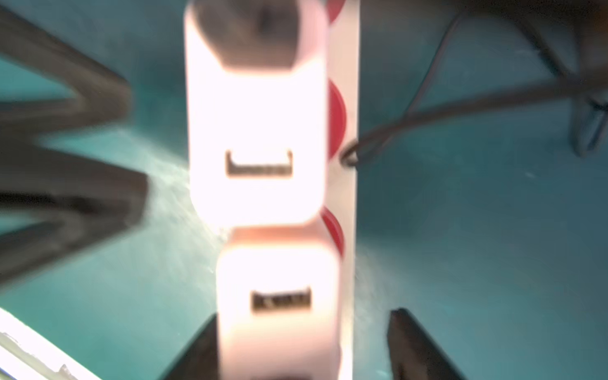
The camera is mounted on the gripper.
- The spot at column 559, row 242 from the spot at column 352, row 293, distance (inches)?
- 4.1 inches
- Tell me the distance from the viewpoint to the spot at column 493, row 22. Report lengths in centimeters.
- 12.3 centimeters
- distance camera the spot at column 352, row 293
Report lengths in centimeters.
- 14.2 centimeters
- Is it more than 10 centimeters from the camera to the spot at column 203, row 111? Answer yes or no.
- No
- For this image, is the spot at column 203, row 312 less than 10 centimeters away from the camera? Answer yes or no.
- No
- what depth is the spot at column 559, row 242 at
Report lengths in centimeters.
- 13.9 centimeters
